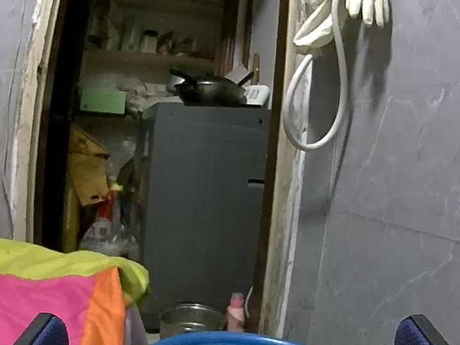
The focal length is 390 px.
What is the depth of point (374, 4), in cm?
77.3
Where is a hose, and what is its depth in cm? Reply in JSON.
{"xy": [343, 76], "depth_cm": 92.0}
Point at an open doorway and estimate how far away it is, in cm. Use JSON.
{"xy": [180, 109], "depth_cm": 132.5}
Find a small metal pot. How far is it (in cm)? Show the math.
Pixel: (191, 320)
Edge pixels: (159, 323), (222, 313)
Apparent size = √((222 − 159)² + (323 − 313)²) = 64 px
Physical size ≈ 21.6 cm
Depth = focal length × physical size ÷ apparent size = 390 × 21.6 ÷ 64 = 131.6 cm
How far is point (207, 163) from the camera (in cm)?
137.9
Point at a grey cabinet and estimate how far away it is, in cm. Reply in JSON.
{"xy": [205, 211], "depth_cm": 139.5}
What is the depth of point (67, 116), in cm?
160.7
